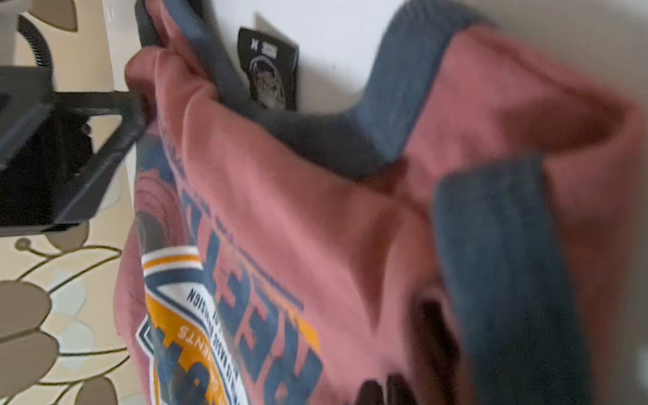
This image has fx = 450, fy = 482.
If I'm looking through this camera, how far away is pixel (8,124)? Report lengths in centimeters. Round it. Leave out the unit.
20
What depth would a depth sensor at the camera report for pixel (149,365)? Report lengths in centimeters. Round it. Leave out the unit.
26
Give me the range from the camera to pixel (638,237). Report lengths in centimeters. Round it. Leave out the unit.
6
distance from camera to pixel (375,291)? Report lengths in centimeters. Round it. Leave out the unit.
9
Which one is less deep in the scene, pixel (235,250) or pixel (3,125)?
pixel (235,250)
